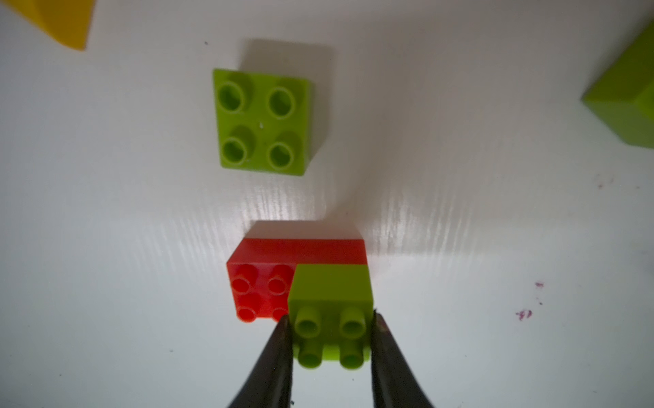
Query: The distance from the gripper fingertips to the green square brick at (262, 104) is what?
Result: 87 mm
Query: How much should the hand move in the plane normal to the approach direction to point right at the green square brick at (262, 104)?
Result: 25 mm left; 80 mm up
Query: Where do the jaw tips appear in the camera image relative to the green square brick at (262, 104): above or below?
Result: below
